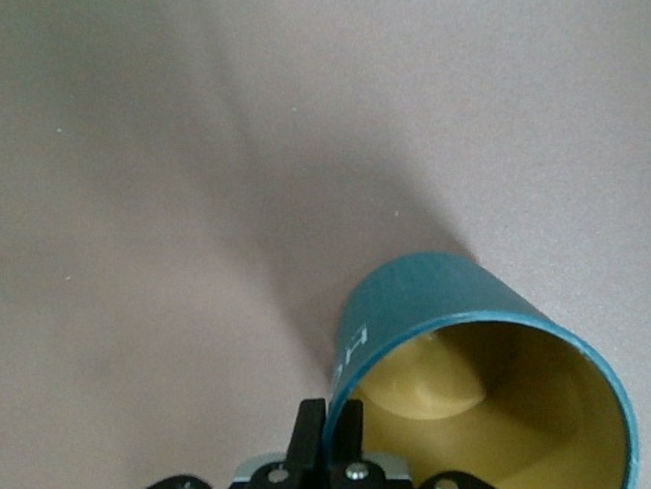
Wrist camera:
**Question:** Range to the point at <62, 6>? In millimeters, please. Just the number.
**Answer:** 232

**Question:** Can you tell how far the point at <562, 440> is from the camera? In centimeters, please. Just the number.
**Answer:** 16.6

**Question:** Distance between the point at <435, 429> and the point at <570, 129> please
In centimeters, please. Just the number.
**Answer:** 13.8

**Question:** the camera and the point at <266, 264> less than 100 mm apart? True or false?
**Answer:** False

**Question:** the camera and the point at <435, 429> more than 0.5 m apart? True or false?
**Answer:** False

